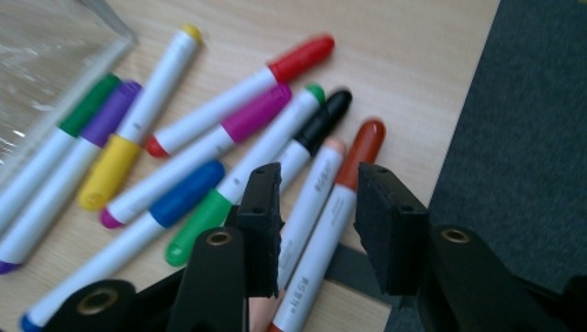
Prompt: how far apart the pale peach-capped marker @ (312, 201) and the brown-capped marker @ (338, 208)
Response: Approx. 15 millimetres

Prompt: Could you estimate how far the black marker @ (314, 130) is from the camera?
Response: Approx. 182 millimetres

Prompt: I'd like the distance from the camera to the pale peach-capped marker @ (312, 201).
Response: Approx. 170 millimetres

